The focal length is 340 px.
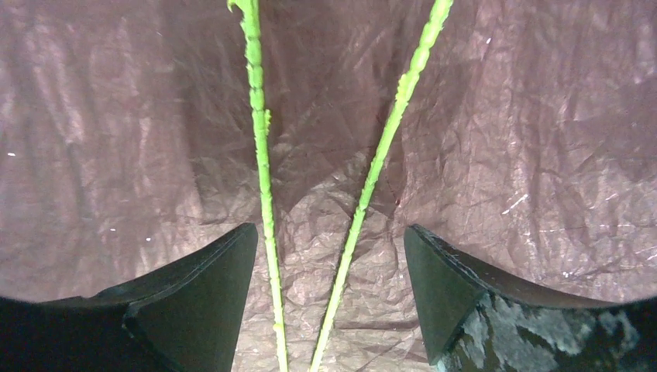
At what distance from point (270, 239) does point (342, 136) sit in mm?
68

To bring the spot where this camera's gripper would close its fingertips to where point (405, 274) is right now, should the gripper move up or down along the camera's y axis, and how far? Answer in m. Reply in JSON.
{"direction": "down", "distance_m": 0.029}

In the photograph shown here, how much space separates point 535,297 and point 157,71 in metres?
0.159

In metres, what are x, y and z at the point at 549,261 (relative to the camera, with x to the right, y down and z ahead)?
(0.118, 0.039, 0.180)

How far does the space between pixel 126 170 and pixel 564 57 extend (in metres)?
0.206

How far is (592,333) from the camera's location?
0.153 ft

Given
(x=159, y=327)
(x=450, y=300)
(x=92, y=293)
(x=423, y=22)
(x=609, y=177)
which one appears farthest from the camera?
(x=92, y=293)

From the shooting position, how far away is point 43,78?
0.147 meters

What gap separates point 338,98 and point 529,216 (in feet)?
0.372

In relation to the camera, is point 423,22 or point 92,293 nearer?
point 423,22

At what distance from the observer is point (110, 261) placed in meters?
0.187

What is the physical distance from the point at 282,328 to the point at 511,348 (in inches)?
6.55

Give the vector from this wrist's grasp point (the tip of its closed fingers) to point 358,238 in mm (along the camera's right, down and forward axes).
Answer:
(15, 7, 28)

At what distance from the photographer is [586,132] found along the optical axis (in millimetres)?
150

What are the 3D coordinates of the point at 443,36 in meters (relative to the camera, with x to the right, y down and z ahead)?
(0.046, -0.063, 0.137)

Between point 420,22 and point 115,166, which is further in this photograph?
point 115,166

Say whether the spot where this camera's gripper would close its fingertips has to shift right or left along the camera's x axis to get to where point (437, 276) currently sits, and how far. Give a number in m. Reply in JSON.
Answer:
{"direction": "right", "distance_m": 0.034}

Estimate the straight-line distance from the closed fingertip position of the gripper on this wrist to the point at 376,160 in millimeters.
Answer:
40

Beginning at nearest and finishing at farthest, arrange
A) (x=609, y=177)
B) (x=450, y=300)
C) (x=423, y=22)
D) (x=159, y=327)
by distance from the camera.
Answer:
(x=159, y=327), (x=450, y=300), (x=423, y=22), (x=609, y=177)

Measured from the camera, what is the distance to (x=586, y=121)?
0.148 metres

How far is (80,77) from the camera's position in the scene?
14.7 cm

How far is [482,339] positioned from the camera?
7.4 cm

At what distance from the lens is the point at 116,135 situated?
15.7 centimetres

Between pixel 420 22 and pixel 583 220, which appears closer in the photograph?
pixel 420 22

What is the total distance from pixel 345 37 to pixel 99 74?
109 millimetres

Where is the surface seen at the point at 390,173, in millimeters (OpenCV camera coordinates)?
(28, -8, 162)

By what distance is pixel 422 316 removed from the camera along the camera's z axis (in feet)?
0.402
